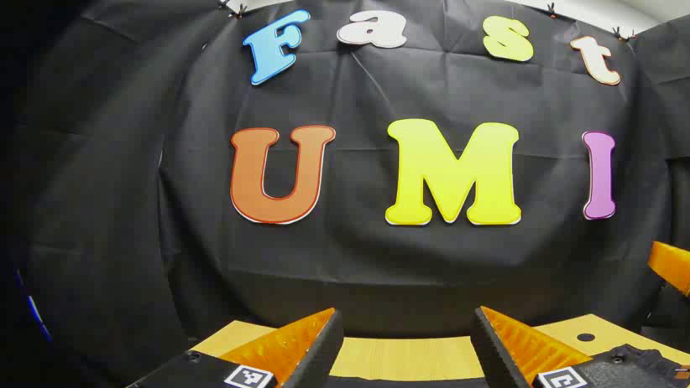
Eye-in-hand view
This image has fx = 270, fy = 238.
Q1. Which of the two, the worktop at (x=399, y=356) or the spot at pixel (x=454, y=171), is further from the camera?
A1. the spot at pixel (x=454, y=171)

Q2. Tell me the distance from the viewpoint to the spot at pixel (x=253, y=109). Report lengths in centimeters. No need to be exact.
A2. 75 centimeters

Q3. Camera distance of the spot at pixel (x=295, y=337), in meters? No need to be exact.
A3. 0.11 meters

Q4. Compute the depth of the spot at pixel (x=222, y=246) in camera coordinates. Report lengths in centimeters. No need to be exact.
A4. 68 centimeters

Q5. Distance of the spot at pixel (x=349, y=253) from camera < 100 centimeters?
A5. yes

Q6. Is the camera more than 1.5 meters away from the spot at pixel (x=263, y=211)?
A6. no

